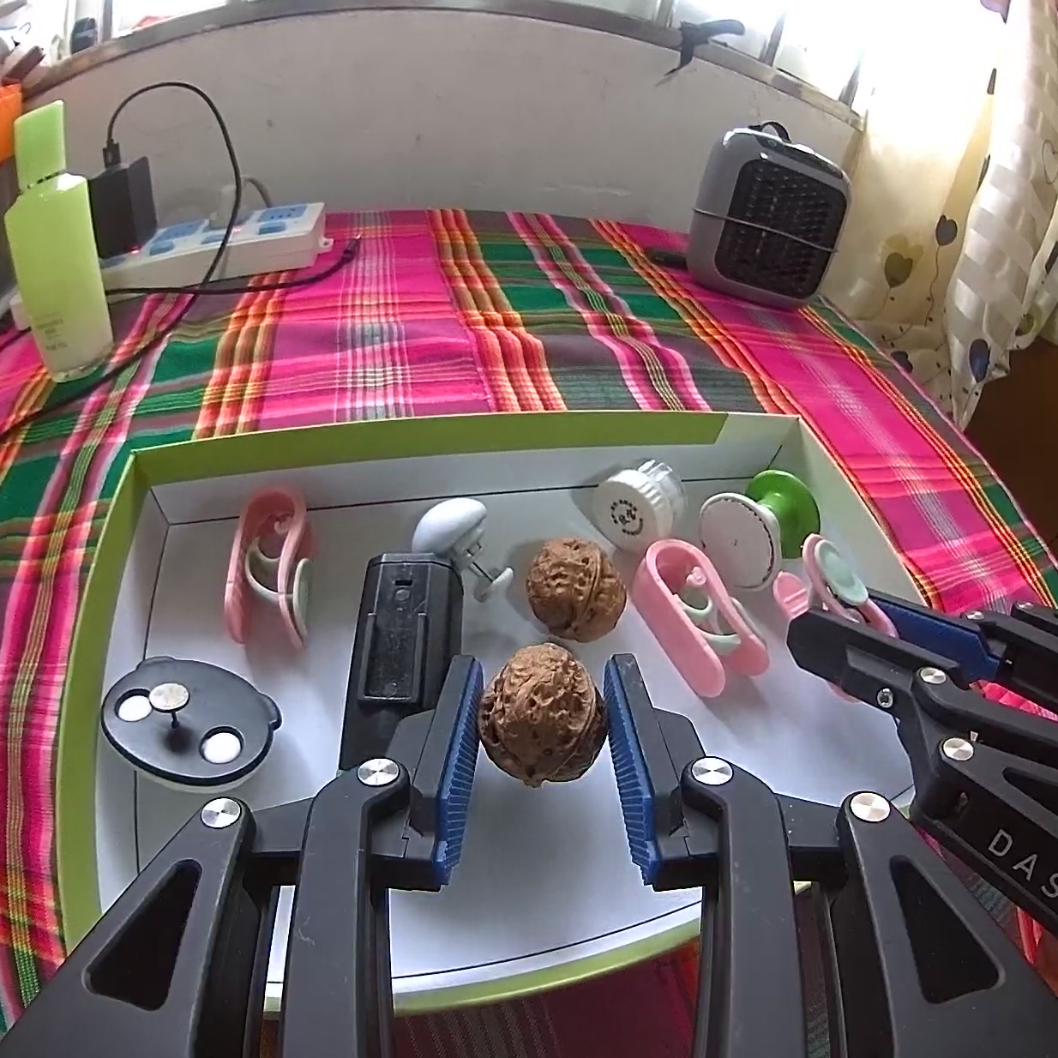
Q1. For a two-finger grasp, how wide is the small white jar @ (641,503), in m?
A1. My estimate is 0.032 metres.

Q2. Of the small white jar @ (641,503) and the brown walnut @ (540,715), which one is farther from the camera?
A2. The small white jar sits farther back.

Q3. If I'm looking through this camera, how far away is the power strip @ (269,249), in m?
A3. Roughly 0.267 metres from the viewpoint.

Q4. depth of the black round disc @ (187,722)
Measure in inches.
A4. The depth is 3.9 inches.

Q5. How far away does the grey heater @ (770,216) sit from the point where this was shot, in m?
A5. About 0.300 metres from the camera.

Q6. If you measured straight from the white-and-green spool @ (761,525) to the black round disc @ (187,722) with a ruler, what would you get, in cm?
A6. Roughly 16.7 centimetres in a straight line.

